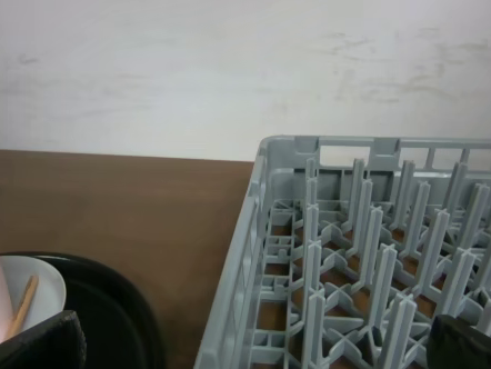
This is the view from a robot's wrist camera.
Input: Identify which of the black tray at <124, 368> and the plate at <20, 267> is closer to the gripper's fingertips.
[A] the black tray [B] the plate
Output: [A] the black tray
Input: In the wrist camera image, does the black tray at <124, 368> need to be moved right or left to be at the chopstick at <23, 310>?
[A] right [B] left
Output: [B] left
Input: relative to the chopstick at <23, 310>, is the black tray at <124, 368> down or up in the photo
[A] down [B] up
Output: [A] down
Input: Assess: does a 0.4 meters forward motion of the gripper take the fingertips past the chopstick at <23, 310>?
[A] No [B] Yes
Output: [B] Yes
